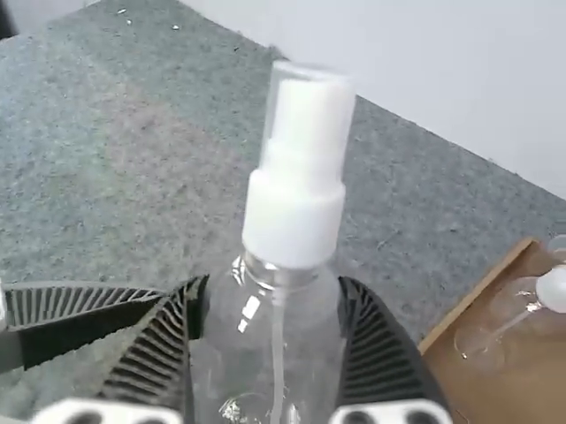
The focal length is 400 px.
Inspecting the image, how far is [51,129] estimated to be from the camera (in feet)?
1.604

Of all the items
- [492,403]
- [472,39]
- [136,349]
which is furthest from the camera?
[472,39]

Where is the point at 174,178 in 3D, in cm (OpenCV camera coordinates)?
(-13.4, -3.9, 46.3)

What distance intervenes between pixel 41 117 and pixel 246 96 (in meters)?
0.259

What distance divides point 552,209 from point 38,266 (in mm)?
582

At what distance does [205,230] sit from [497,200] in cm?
36.1

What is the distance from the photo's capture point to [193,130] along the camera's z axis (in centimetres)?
50.9

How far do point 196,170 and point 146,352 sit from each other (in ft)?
1.306

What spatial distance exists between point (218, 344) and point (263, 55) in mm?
560

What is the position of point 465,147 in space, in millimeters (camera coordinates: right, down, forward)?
(251, -94, 574)

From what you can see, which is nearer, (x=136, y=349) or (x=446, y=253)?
(x=136, y=349)

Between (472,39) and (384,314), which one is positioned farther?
(472,39)

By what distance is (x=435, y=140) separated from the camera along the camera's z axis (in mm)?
556

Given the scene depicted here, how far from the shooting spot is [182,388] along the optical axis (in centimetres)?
8.4

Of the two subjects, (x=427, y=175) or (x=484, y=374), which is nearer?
(x=484, y=374)

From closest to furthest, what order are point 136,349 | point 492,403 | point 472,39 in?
1. point 136,349
2. point 492,403
3. point 472,39

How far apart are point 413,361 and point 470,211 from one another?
1.458 ft

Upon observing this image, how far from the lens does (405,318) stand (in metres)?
0.395

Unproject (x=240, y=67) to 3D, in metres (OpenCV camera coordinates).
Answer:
(-0.073, -0.212, 0.582)

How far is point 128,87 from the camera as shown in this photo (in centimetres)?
54.7

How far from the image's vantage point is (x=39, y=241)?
1.298 ft

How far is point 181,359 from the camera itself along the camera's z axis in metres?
0.091

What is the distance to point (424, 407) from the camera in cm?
7.6
